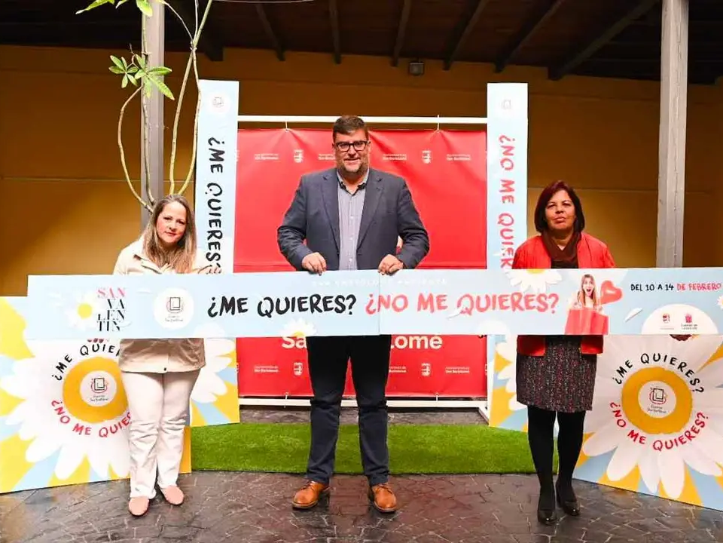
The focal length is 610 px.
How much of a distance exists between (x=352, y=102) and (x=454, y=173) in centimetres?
335

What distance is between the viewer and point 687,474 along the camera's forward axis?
105 inches

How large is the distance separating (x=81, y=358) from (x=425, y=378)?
7.71 feet

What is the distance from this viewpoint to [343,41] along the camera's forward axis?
6.76 metres

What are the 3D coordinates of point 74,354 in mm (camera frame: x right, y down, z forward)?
(-1322, 383, 2858)

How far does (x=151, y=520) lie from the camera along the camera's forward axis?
99.8 inches

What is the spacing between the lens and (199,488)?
2.89 meters

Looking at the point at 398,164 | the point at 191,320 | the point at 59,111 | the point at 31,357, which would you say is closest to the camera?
the point at 191,320

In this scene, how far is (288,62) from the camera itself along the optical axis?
23.4 ft

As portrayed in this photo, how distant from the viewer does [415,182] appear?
4.25 metres

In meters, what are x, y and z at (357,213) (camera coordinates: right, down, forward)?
(-0.02, -0.23, 2.49)

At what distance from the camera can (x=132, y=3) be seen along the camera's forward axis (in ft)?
18.7

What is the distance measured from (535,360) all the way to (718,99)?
703 centimetres

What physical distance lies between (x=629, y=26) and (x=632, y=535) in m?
5.30

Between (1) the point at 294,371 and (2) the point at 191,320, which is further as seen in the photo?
(1) the point at 294,371

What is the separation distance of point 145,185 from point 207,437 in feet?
5.06

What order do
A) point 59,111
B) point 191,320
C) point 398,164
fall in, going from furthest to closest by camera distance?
1. point 59,111
2. point 398,164
3. point 191,320

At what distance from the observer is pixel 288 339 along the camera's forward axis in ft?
14.2

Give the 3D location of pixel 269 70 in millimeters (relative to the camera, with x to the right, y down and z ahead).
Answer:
(-1057, -2322, 7128)

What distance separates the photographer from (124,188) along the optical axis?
22.9ft

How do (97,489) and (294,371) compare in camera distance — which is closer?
(97,489)

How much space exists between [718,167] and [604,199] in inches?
61.2
